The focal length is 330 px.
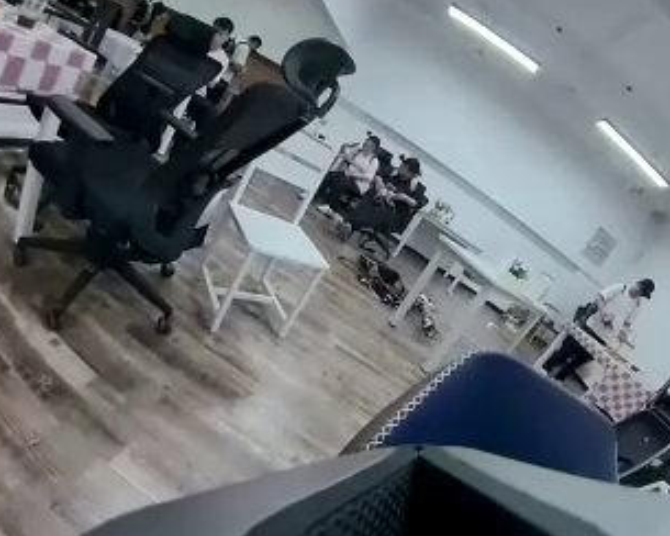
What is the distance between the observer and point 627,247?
414.7 centimetres

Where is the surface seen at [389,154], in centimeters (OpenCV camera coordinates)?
(76.5, -168.6, 474.0)

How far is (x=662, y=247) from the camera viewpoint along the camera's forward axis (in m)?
3.615

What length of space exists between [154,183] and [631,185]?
6094 mm

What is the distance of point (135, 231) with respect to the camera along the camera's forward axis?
3.014 ft

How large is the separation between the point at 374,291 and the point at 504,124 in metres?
3.484

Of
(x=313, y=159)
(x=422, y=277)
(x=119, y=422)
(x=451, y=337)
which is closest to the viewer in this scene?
(x=119, y=422)

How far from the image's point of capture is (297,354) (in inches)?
61.52

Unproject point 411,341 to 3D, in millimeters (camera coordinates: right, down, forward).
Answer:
(554, 547, 2354)

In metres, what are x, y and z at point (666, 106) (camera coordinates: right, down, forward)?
(3.565, -1.944, 2.342)

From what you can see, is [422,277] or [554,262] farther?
[554,262]

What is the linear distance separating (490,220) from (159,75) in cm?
456.1

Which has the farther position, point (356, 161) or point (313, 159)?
point (356, 161)

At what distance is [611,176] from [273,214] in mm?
5029

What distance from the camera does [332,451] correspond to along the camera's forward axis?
3.727 feet

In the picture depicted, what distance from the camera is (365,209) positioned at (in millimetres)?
3647

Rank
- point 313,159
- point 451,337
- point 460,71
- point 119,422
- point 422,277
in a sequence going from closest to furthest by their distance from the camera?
point 119,422 < point 313,159 < point 451,337 < point 422,277 < point 460,71

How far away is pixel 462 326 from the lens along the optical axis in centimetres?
190.1

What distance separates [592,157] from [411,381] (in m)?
4.758

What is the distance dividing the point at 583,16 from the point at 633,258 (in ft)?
13.099

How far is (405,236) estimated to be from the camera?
14.450ft

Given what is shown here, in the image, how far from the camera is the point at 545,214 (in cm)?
443.9
